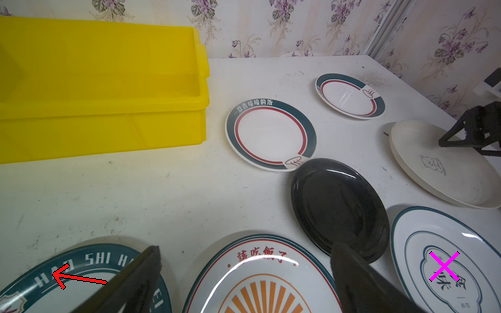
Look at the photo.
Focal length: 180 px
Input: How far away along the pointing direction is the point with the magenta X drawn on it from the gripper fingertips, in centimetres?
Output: 9.1cm.
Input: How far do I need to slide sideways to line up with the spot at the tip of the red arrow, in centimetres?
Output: Left 19.7cm.
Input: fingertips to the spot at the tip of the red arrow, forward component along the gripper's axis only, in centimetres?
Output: 5.1cm.
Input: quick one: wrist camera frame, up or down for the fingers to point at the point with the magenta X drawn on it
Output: Down.
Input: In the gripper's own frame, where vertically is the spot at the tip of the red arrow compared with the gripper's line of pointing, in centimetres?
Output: Down 9.6cm.
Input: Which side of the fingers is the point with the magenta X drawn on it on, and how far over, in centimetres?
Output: Right 28.3cm.
